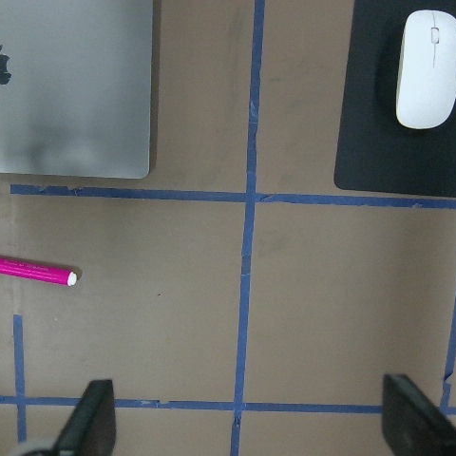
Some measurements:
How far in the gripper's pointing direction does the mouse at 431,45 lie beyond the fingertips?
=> ~27.6 cm
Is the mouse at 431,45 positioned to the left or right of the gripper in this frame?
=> right
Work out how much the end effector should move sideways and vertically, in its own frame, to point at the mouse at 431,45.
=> right 19.6 cm, then up 20.8 cm
